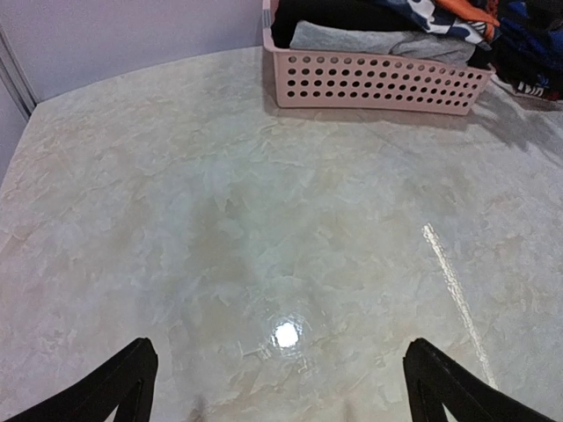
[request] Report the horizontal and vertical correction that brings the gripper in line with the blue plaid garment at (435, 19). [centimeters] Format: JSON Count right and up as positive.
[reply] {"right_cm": 16.0, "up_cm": 16.2}
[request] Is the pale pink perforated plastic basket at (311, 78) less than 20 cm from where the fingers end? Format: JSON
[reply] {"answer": false}
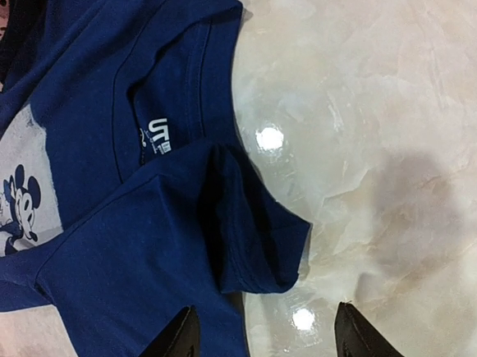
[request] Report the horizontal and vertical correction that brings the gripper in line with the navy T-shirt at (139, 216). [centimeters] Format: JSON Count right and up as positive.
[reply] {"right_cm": -6.4, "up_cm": 1.3}
